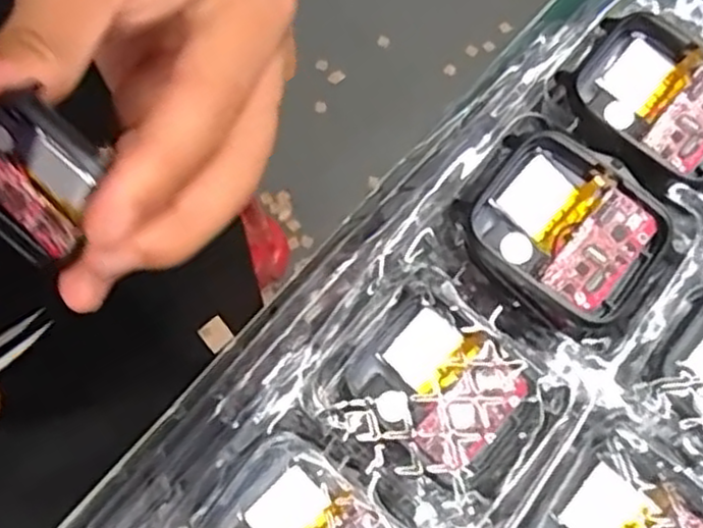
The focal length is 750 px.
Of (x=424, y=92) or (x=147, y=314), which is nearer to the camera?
(x=147, y=314)

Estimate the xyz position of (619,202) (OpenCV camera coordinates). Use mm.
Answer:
(65, -15, 186)

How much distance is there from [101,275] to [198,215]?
2.9cm

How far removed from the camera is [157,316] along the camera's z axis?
0.395 meters

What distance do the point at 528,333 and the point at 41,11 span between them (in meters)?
0.147

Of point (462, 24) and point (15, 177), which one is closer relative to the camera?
point (15, 177)

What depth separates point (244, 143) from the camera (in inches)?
8.12

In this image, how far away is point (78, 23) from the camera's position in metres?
0.193

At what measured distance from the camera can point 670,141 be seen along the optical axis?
195 mm

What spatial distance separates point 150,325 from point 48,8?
0.219m

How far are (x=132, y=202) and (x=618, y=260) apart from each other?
116mm

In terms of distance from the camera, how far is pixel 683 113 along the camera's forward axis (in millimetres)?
197

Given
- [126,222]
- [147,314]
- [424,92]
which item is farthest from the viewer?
[424,92]

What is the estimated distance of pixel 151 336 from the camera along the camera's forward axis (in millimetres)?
385

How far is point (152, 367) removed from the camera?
376 mm

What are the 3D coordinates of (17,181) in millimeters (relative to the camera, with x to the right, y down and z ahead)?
(-85, -21, 191)

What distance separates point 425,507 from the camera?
0.578 ft

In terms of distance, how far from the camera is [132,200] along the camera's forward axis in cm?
17.2

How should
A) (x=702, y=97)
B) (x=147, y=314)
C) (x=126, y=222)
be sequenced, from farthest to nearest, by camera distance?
(x=147, y=314) → (x=702, y=97) → (x=126, y=222)

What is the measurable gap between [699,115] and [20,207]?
0.177 m

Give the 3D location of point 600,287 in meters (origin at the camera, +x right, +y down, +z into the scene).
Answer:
(0.059, 0.006, 0.182)

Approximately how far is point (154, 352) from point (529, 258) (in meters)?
0.251

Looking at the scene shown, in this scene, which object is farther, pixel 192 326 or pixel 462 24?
pixel 462 24
